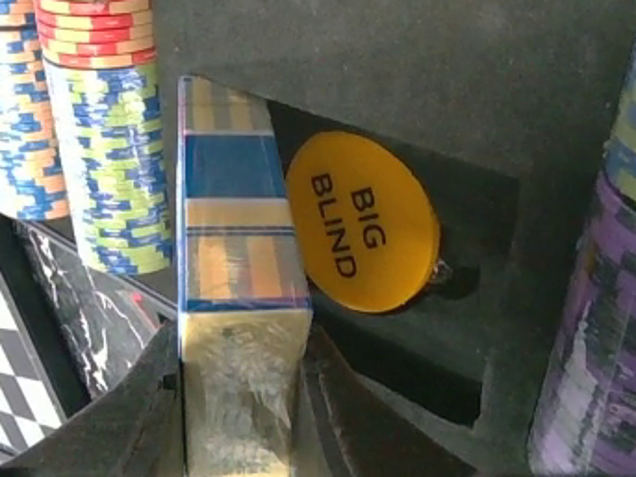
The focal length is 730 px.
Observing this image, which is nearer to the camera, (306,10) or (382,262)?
(306,10)

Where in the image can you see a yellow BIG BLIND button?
(360, 221)

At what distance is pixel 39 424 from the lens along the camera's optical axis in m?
0.457

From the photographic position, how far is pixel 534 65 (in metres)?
0.128

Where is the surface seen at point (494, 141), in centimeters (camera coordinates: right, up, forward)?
(3.3, 1.8, 13.9)

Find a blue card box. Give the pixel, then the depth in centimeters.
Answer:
(240, 273), 12.0 centimeters

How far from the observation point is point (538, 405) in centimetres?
15.4

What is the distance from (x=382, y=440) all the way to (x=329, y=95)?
0.091m

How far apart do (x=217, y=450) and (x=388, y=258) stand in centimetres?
7.3

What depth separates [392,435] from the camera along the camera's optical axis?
3.51 inches

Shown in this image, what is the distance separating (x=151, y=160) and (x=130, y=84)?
0.023 metres

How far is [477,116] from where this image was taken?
0.456 feet

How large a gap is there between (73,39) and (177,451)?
0.389 feet

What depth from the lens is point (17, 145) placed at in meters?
0.232

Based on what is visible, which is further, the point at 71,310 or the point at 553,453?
the point at 71,310

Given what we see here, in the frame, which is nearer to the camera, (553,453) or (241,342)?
(241,342)

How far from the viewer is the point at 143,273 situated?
237 mm

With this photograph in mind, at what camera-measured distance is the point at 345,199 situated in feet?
0.612

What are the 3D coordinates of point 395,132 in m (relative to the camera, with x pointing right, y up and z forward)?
(0.016, 0.022, 0.152)
